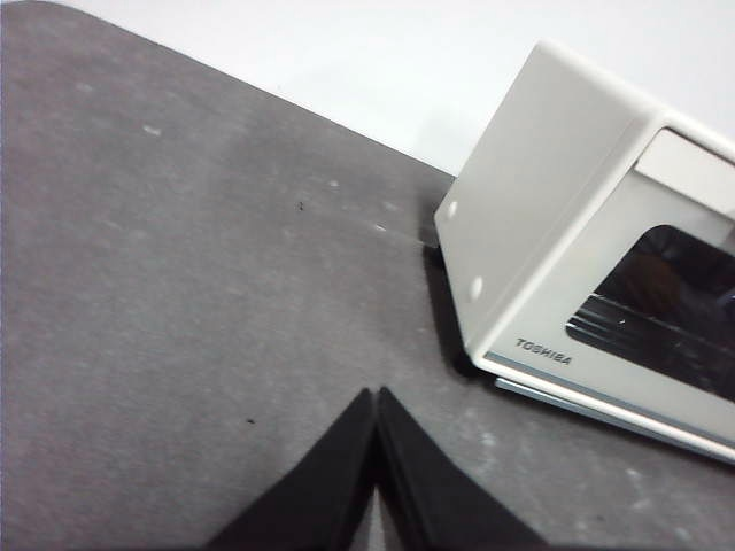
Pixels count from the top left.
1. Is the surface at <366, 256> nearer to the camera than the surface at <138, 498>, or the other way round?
The surface at <138, 498>
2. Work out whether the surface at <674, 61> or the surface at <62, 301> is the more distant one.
The surface at <674, 61>
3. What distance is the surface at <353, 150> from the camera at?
25.9 inches
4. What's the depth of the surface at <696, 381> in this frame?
14.2 inches
